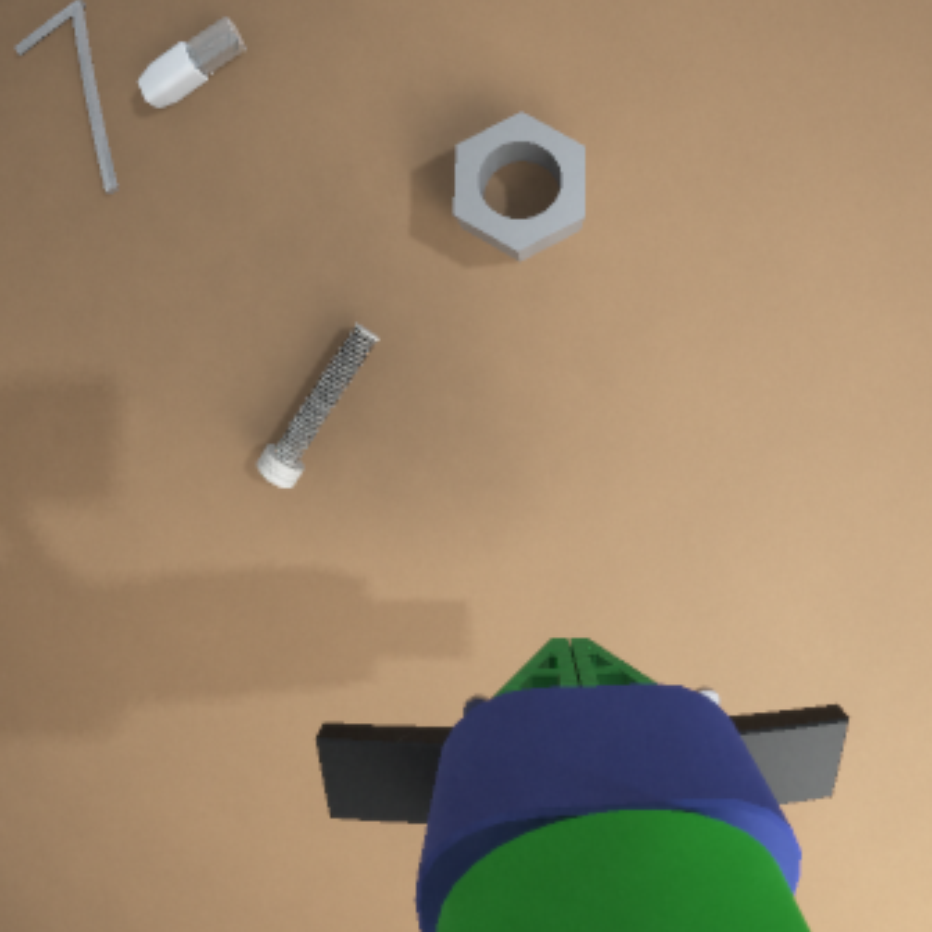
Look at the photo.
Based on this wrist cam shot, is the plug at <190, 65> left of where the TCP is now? yes
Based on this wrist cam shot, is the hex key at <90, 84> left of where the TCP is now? yes
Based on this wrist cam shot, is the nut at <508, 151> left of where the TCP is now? yes
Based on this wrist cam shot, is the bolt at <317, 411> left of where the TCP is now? yes
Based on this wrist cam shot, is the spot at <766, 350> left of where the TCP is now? no
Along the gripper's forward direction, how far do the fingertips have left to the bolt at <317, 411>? approximately 30 mm
